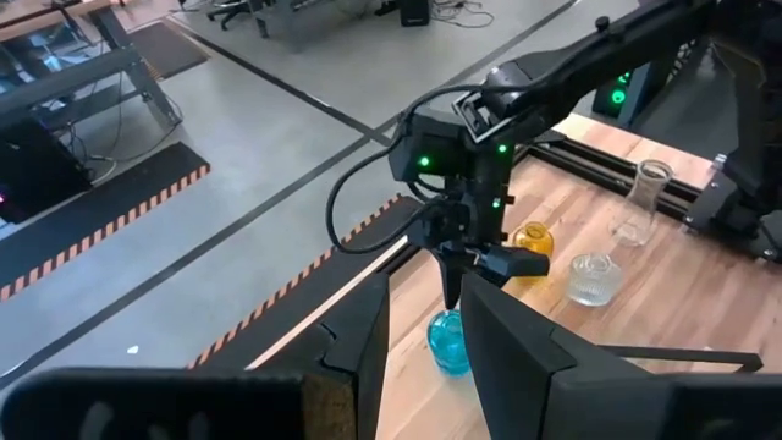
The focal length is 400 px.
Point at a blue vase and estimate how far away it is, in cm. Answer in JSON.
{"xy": [444, 334], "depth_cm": 49.7}
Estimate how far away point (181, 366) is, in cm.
155.5
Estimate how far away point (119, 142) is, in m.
2.71
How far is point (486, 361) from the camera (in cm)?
8.3
